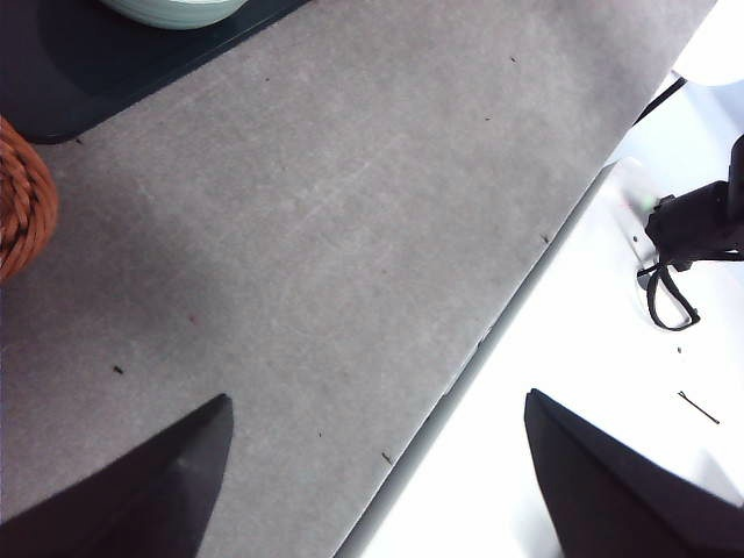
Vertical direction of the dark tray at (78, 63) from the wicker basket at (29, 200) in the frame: up
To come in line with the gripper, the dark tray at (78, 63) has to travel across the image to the right.
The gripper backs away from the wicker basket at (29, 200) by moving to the right.
